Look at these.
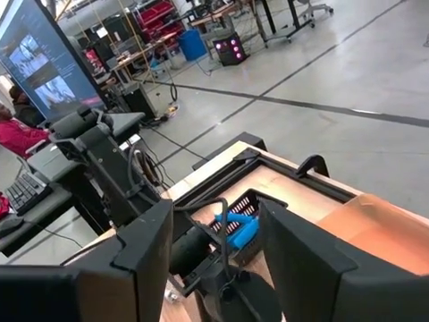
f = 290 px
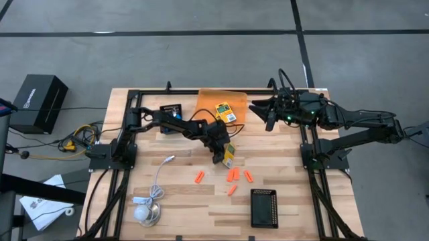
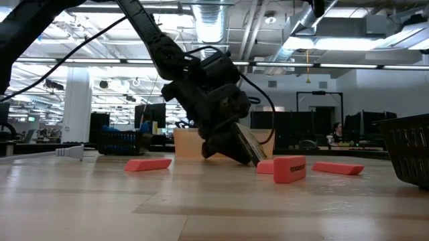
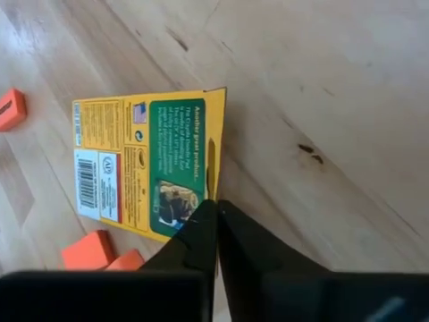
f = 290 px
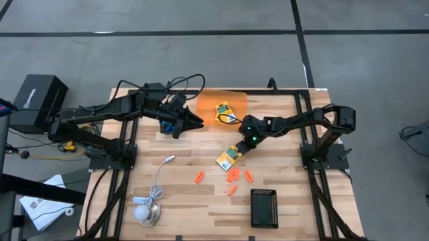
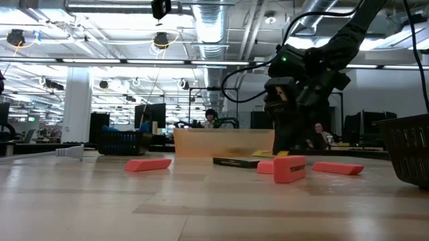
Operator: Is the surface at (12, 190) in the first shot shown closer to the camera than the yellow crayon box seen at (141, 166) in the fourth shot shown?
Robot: No
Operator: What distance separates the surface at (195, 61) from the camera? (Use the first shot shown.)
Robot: 573.4 cm
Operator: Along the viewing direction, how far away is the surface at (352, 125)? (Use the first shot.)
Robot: 229.8 cm
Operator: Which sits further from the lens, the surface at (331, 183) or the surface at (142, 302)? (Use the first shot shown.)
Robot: The surface at (331, 183)
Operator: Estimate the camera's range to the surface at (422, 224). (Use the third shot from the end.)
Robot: 9.1 cm
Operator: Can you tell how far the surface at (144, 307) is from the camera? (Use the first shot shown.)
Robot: 6.6 cm
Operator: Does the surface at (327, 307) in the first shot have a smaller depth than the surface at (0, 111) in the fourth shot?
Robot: Yes
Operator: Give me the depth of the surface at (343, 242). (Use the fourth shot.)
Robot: 10.3 cm
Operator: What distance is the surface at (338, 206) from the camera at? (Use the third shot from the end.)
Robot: 10.3 cm
